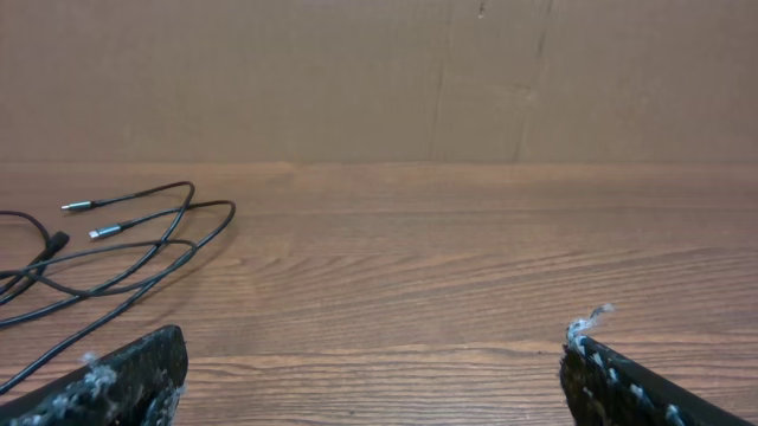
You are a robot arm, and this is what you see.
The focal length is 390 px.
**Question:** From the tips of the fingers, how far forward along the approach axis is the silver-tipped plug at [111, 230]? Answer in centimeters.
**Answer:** 29.9 cm.

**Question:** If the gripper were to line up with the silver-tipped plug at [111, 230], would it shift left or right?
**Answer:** Left.

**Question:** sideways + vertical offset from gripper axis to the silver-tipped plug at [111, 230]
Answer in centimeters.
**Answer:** 29.7 cm to the left and 12.9 cm down.

